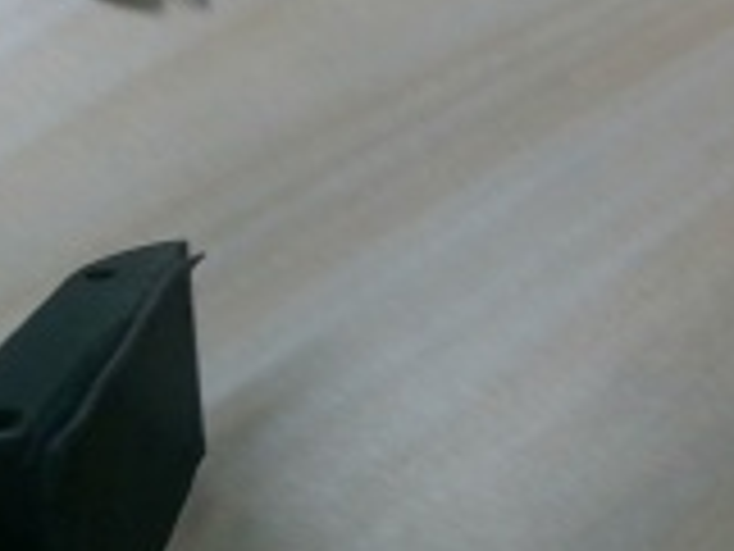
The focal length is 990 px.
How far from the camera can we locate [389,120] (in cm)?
13.9

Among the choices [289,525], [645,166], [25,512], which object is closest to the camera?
[25,512]

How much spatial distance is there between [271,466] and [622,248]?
52mm

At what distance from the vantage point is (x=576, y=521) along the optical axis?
0.112 meters

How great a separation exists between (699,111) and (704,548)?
0.203 ft

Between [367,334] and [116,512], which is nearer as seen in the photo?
[116,512]

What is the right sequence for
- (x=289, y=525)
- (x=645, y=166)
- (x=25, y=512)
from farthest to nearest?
1. (x=645, y=166)
2. (x=289, y=525)
3. (x=25, y=512)

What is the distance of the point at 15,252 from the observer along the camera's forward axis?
0.132 m

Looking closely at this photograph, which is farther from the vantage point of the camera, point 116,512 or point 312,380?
point 312,380

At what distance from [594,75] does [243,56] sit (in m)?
0.051

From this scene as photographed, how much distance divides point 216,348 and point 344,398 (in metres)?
0.017

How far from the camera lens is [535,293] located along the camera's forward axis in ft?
0.411

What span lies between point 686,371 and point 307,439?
4.7 centimetres

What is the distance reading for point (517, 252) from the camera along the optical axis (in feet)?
0.421

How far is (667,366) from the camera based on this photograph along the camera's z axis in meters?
0.120

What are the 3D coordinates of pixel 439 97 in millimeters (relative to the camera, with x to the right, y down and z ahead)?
(11, -25, 141)

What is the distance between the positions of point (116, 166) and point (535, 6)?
66 millimetres

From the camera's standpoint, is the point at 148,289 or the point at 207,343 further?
the point at 207,343

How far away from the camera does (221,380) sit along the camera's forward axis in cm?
12.2

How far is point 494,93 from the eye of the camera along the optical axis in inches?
5.54

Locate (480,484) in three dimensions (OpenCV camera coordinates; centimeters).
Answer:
(1.3, 2.4, 11.4)

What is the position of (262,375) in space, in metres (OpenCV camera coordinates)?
(-0.012, 0.012, 0.122)

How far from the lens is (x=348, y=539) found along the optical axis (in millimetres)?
112
